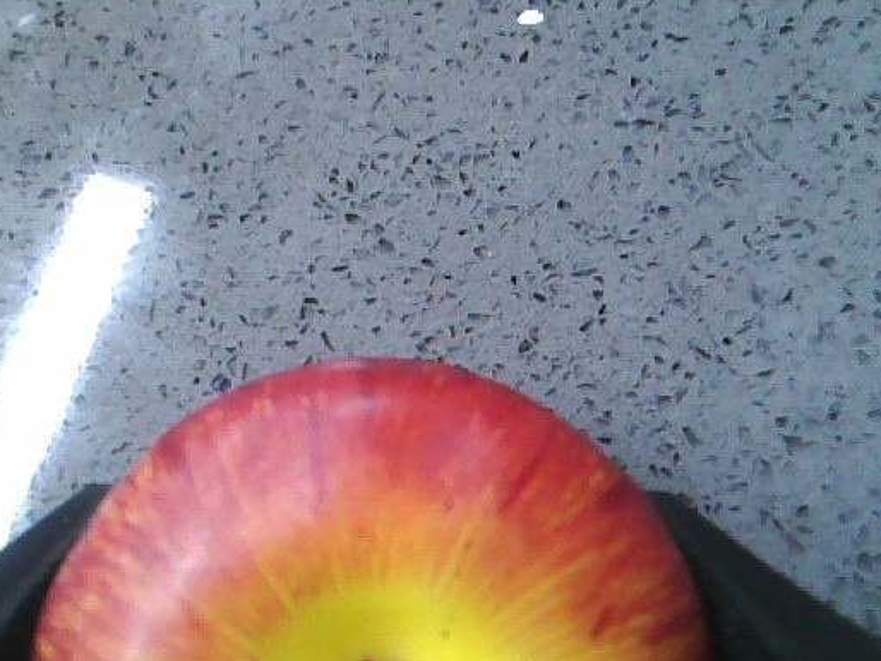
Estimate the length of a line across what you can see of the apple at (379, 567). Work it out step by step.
Physical span ≈ 6.3 cm
Edges: (60, 567), (684, 567)
Span in pixels = 684 - 60 = 624 px
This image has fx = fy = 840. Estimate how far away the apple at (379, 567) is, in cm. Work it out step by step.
Depth = focal length · physical span / span in pixels = 840 · 6.3 / 624 = 8.5 cm
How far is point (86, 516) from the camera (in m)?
0.099
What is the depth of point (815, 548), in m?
0.138
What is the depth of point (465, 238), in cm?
15.4
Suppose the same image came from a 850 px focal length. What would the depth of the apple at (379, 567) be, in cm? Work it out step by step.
Depth = focal length · physical span / span in pixels = 850 · 6.3 / 624 = 8.6 cm
